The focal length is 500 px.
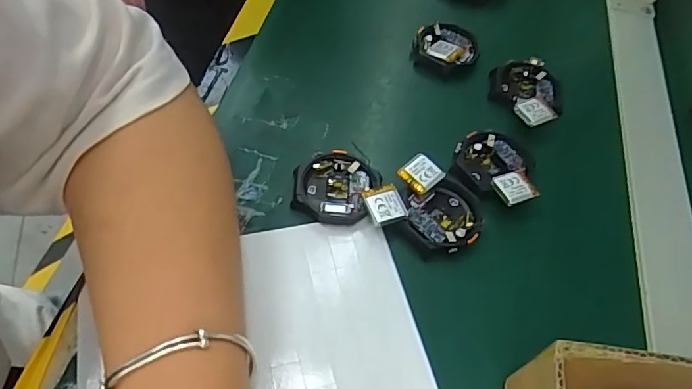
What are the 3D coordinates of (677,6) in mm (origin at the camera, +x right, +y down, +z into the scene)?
(583, -330, 874)

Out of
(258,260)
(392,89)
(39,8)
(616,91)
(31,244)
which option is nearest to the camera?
(39,8)

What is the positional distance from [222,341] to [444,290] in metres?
0.144

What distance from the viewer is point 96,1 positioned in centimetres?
22.4

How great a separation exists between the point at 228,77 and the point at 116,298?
0.184 metres

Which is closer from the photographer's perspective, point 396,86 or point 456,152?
point 456,152

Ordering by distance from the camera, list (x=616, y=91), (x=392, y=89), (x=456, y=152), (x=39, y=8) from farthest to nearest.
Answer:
1. (x=616, y=91)
2. (x=392, y=89)
3. (x=456, y=152)
4. (x=39, y=8)

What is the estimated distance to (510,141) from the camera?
1.099 ft

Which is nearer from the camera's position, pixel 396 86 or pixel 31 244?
pixel 396 86

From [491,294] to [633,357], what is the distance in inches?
3.66

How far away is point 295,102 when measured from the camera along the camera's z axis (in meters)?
0.344

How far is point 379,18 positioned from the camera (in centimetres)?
42.1

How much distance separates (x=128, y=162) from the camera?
217 millimetres

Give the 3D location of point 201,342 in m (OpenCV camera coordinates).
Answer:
(-0.054, 0.056, 0.187)

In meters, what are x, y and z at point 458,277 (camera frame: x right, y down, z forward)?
(0.067, 0.049, 0.293)

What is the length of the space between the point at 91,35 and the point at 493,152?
243 millimetres

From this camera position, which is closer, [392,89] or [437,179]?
[437,179]

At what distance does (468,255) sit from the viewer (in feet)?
0.973

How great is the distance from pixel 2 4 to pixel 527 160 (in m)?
0.294

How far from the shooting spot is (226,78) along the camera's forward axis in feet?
1.149

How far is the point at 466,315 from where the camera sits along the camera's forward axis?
0.290 meters

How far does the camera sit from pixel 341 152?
1.028 ft

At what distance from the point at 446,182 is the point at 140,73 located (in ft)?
0.600
